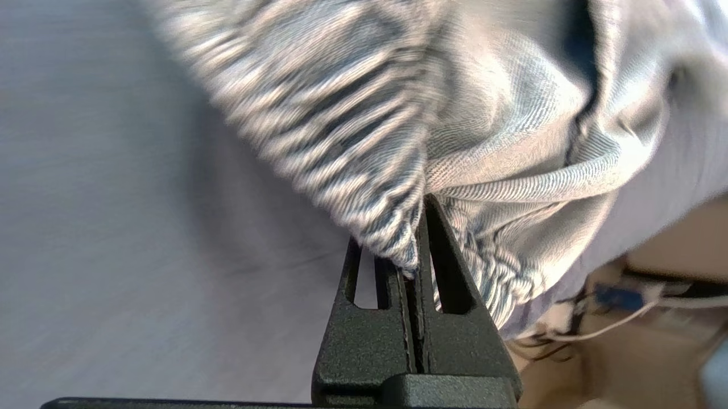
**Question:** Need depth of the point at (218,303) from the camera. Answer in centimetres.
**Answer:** 15.3cm

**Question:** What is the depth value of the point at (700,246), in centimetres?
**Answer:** 100.2cm

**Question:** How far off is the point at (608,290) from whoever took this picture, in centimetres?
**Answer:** 125.1cm

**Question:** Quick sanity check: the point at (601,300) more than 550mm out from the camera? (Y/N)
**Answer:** Y

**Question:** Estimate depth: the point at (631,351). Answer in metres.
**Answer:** 1.092m

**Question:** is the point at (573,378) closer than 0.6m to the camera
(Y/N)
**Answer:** N

